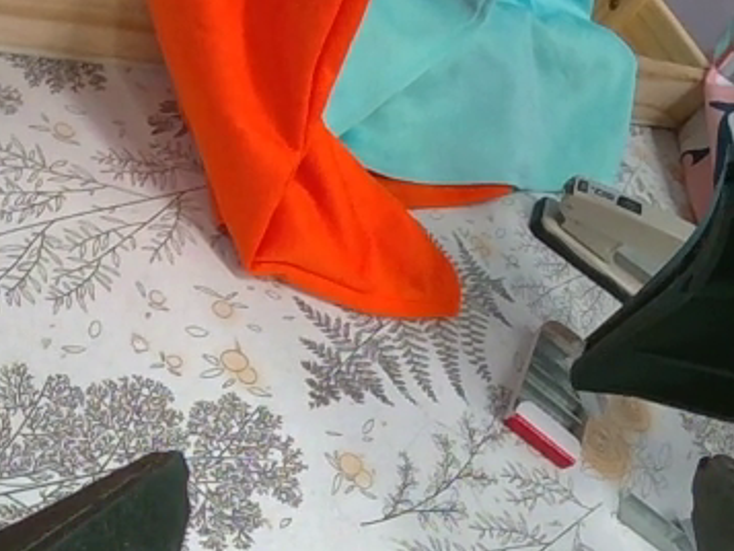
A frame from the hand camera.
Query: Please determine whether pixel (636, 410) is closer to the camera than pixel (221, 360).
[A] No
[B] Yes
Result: [A] No
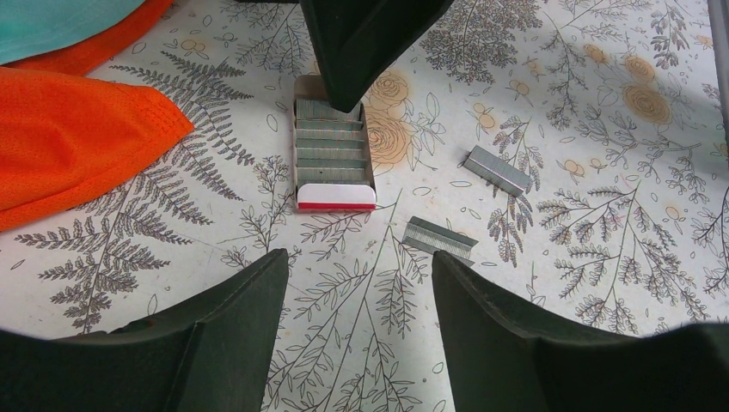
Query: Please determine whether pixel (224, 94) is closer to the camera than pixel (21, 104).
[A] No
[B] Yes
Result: [A] No
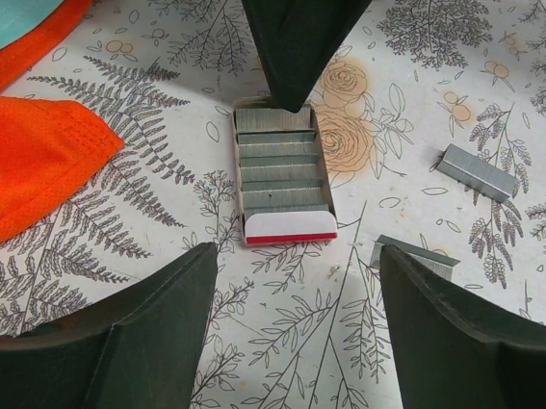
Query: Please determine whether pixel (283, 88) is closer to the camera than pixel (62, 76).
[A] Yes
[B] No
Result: [A] Yes
